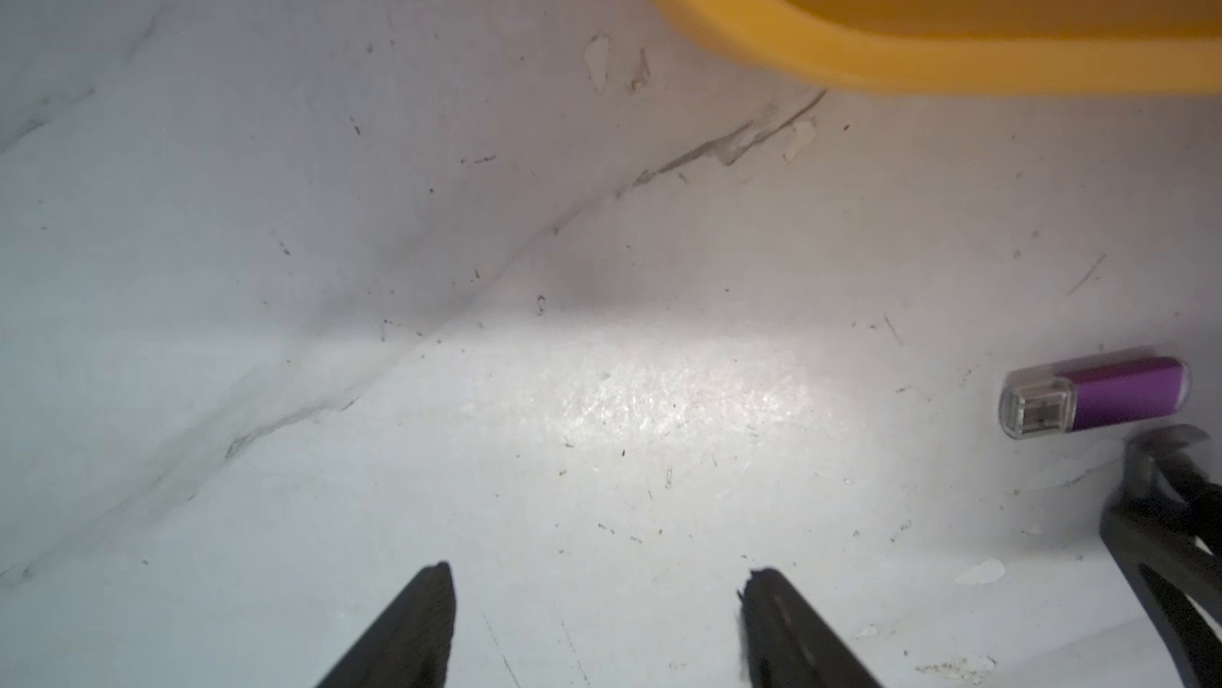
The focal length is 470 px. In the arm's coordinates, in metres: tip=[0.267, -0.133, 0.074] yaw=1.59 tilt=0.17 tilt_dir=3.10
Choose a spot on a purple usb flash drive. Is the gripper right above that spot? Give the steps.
Purple usb flash drive: pixel (1141, 389)
Where the gripper would land: (605, 439)
Offset right in the picture ≈ 0.159 m
Offset up in the picture ≈ 0.019 m
Picture right, in the arm's axes = (cos(yaw), sin(yaw)) = (cos(1.59), sin(1.59)) = (-0.019, 1.000)
Picture up, in the arm's axes = (-sin(yaw), cos(yaw)) = (-1.000, -0.019)
Move = offset right × picture right + offset up × picture up = 0.159 × (-0.019, 1.000) + 0.019 × (-1.000, -0.019) = (-0.022, 0.159) m
Goal = tip + move = (0.267, -0.133) + (-0.022, 0.159) = (0.245, 0.026) m
Length of the move = √((-0.022)² + 0.159²) = 0.161 m
Lined up (within 0.02 m)? 0.161 ≥ 0.02, so no
